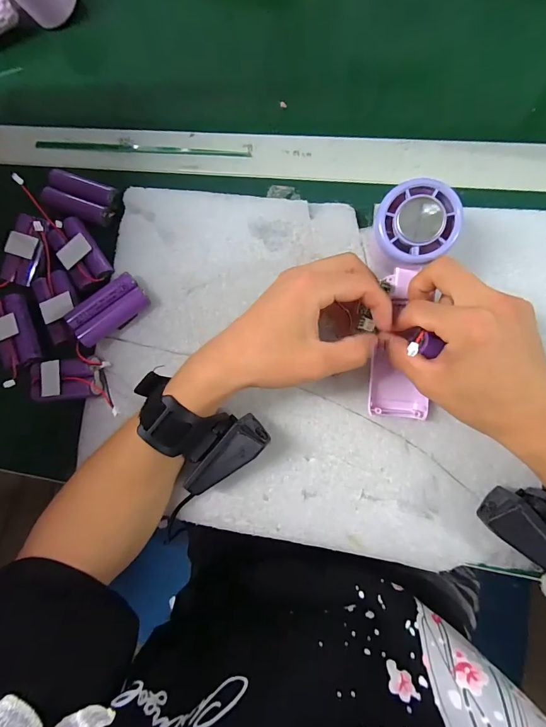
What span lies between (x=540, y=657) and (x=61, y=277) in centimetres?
111.8

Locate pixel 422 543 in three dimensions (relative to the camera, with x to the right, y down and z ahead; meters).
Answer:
(0.112, 0.134, 0.271)

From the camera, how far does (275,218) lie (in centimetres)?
31.4

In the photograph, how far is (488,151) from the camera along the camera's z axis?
0.301 meters

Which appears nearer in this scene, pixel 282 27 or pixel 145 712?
pixel 145 712

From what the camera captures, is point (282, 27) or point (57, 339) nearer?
point (57, 339)

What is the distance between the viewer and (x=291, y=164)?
1.076 feet

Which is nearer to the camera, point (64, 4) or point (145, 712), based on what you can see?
point (145, 712)

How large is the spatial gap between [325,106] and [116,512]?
34.81 inches

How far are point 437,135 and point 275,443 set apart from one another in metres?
0.824

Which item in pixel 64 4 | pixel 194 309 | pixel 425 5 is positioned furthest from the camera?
pixel 425 5

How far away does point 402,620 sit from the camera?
10.09 inches

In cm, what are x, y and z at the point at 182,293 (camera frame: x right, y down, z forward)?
(-8.0, -6.2, 32.0)

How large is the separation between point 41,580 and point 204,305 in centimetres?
24.4

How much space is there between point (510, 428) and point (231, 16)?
0.814m

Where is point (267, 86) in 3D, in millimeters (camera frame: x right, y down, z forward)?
(-12, -571, 747)

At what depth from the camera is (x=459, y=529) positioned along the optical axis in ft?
0.878

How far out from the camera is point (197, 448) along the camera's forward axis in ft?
0.866

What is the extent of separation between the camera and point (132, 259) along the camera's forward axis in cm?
33.0

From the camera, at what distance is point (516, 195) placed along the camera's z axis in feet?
0.975

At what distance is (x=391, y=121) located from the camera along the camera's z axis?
0.797 metres

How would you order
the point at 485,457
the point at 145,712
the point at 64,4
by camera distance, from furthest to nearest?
1. the point at 64,4
2. the point at 485,457
3. the point at 145,712

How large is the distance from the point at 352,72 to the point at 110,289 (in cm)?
75.9
